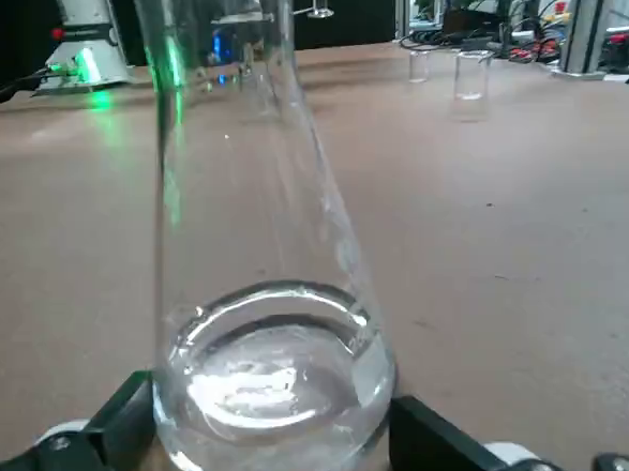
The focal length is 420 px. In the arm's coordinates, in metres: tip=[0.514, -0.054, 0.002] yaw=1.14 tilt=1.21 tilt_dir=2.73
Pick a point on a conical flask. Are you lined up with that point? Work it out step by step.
Conical flask: at (269, 325)
Spot straight below the gripper: (285, 375)
Offset right in the picture: about -0.007 m
Offset up in the picture: about 0.019 m
Picture right, in the arm's axes = (cos(yaw), sin(yaw)) = (cos(1.14), sin(1.14)) = (0.418, 0.909)
Picture up, in the arm's axes = (-sin(yaw), cos(yaw)) = (-0.909, 0.418)
Move = offset right * picture right + offset up * picture up = -0.007 * (0.418, 0.909) + 0.019 * (-0.909, 0.418) = (-0.020, 0.002) m
Goal = tip + move = (0.514, -0.054) + (-0.020, 0.002) = (0.494, -0.052) m
Length of the move = sqrt((-0.020)^2 + 0.002^2) = 0.02010 m
Lined up (within 0.02 m)? 0.02010 >= 0.02, so no
